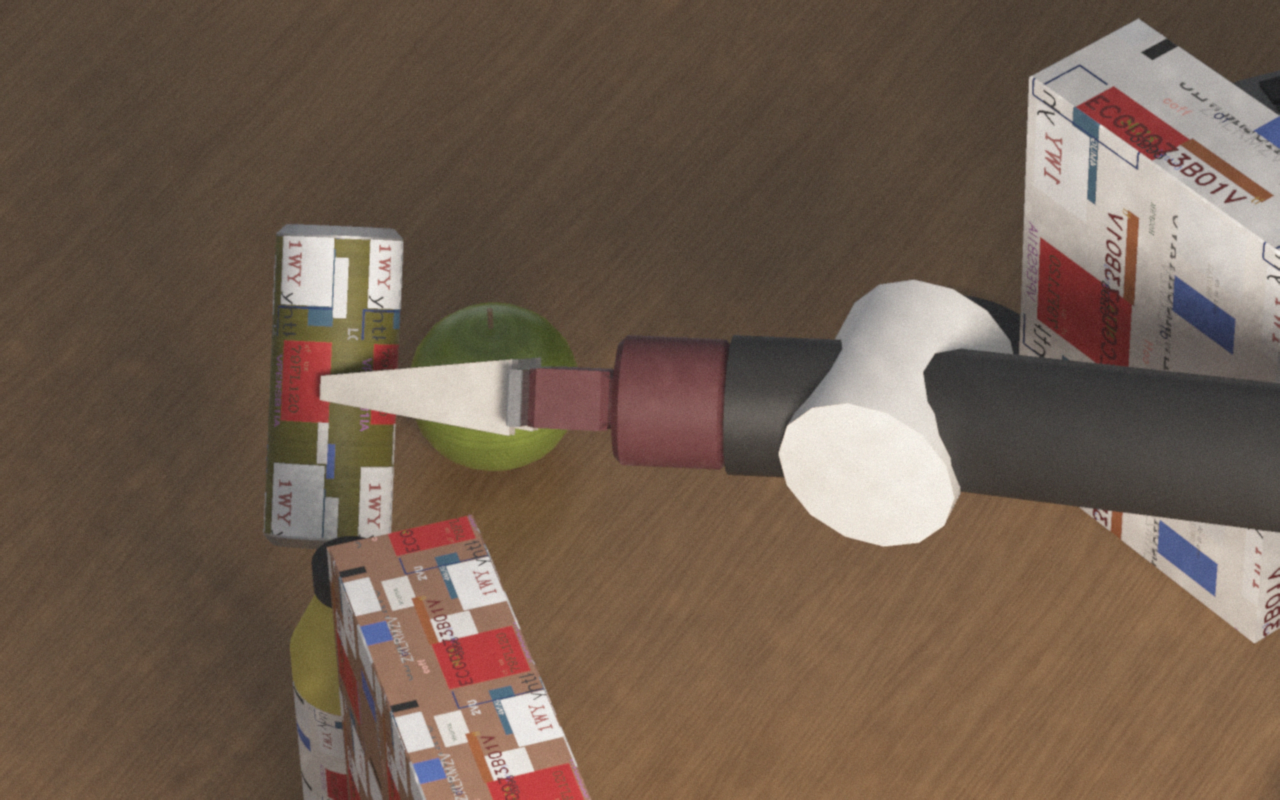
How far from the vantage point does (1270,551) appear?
218.3cm

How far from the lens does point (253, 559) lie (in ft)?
7.442

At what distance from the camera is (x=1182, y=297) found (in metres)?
2.142

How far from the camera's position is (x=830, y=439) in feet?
6.869

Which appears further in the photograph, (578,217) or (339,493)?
(578,217)

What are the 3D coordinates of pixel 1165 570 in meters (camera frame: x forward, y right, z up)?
(2.246, 0.229, -0.074)

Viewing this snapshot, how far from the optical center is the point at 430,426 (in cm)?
227.7

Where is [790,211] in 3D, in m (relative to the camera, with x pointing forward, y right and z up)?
(2.438, 0.071, 0.089)

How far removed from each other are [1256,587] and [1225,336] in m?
0.126

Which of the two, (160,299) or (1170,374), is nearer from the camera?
(1170,374)

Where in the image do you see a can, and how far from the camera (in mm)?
[312, 342], 2127 mm

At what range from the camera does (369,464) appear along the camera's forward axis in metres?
2.133

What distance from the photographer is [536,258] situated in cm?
241.7

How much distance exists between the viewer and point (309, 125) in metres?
2.495

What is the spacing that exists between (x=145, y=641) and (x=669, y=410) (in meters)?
0.275

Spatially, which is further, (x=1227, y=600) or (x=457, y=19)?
(x=457, y=19)

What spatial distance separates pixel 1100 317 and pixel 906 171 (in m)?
0.279

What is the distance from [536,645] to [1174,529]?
0.280 metres
